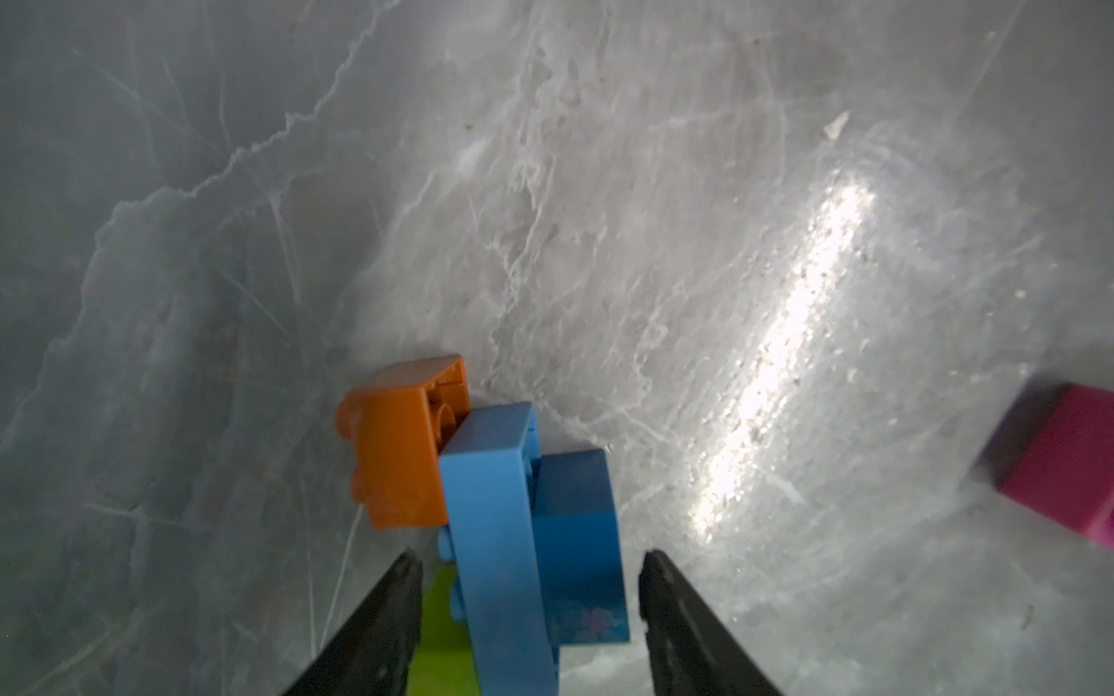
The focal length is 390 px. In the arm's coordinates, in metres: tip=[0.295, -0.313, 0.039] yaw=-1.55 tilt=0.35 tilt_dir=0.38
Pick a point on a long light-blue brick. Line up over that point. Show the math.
Long light-blue brick: at (494, 529)
Spot straight below the gripper: (538, 570)
Gap right in the picture: about -0.010 m
Gap up in the picture: about 0.014 m
Picture right, in the arm's axes = (cos(yaw), sin(yaw)) = (cos(-1.55), sin(-1.55)) = (0.021, -1.000)
Picture up, in the arm's axes = (-sin(yaw), cos(yaw)) = (1.000, 0.021)
Move = gap right * picture right + gap up * picture up = -0.010 * (0.021, -1.000) + 0.014 * (1.000, 0.021) = (0.014, 0.010) m
Goal = tip + move = (0.295, -0.313) + (0.014, 0.010) = (0.309, -0.303) m
Distance to move = sqrt(0.014^2 + 0.010^2) = 0.017 m
Lined up before the move (within 0.02 m)? 0.017 < 0.02, so yes
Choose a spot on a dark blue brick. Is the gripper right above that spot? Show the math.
Dark blue brick: at (578, 529)
Spot straight below the gripper: (538, 570)
Gap right in the picture: about 0.009 m
Gap up in the picture: about 0.014 m
Picture right, in the arm's axes = (cos(yaw), sin(yaw)) = (cos(-1.55), sin(-1.55)) = (0.021, -1.000)
Picture up, in the arm's axes = (-sin(yaw), cos(yaw)) = (1.000, 0.021)
Move = gap right * picture right + gap up * picture up = 0.009 * (0.021, -1.000) + 0.014 * (1.000, 0.021) = (0.014, -0.009) m
Goal = tip + move = (0.295, -0.313) + (0.014, -0.009) = (0.309, -0.322) m
Distance to move = sqrt(0.014^2 + (-0.009)^2) = 0.017 m
Lined up (within 0.02 m)? 0.017 < 0.02, so yes
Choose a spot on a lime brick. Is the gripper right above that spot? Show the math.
Lime brick: at (442, 633)
Spot straight below the gripper: (538, 570)
Gap right in the picture: about -0.016 m
Gap up in the picture: about 0.001 m
Picture right, in the arm's axes = (cos(yaw), sin(yaw)) = (cos(-1.55), sin(-1.55)) = (0.021, -1.000)
Picture up, in the arm's axes = (-sin(yaw), cos(yaw)) = (1.000, 0.021)
Move = gap right * picture right + gap up * picture up = -0.016 * (0.021, -1.000) + 0.001 * (1.000, 0.021) = (0.001, 0.016) m
Goal = tip + move = (0.295, -0.313) + (0.001, 0.016) = (0.296, -0.297) m
Distance to move = sqrt(0.001^2 + 0.016^2) = 0.016 m
Lined up (within 0.02 m)? 0.016 < 0.02, so yes
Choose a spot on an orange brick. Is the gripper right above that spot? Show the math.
Orange brick: at (401, 445)
Spot straight below the gripper: (538, 570)
Gap right in the picture: about -0.029 m
Gap up in the picture: about 0.032 m
Picture right, in the arm's axes = (cos(yaw), sin(yaw)) = (cos(-1.55), sin(-1.55)) = (0.021, -1.000)
Picture up, in the arm's axes = (-sin(yaw), cos(yaw)) = (1.000, 0.021)
Move = gap right * picture right + gap up * picture up = -0.029 * (0.021, -1.000) + 0.032 * (1.000, 0.021) = (0.031, 0.030) m
Goal = tip + move = (0.295, -0.313) + (0.031, 0.030) = (0.326, -0.283) m
Distance to move = sqrt(0.031^2 + 0.030^2) = 0.043 m
Lined up (within 0.02 m)? 0.043 >= 0.02, so no
